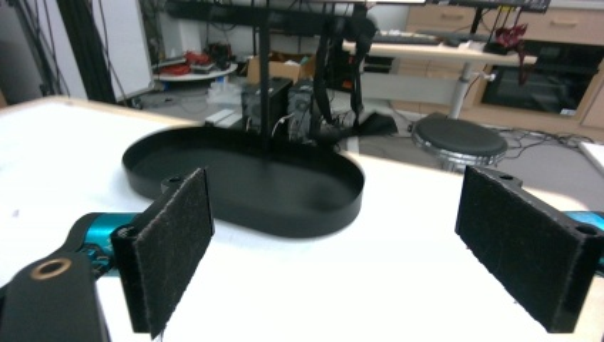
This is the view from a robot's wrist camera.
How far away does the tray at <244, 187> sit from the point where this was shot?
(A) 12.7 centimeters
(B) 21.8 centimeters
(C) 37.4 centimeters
C
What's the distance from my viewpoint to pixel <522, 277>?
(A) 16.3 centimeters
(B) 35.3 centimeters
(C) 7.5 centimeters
C
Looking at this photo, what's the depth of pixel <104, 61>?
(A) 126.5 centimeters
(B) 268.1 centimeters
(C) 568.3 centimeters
A
